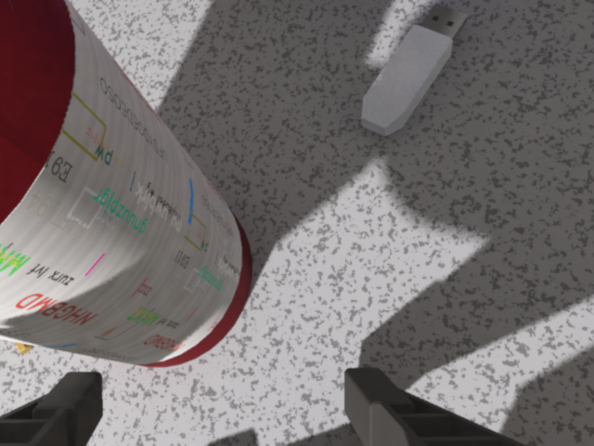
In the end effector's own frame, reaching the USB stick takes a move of 6.2cm right, 9.8cm up and 2.5cm forward.
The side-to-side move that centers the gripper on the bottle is 2.8cm left.
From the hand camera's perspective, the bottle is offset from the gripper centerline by 5.7cm up.
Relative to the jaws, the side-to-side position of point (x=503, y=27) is 9.5cm right.
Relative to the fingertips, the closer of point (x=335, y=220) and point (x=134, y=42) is point (x=335, y=220).
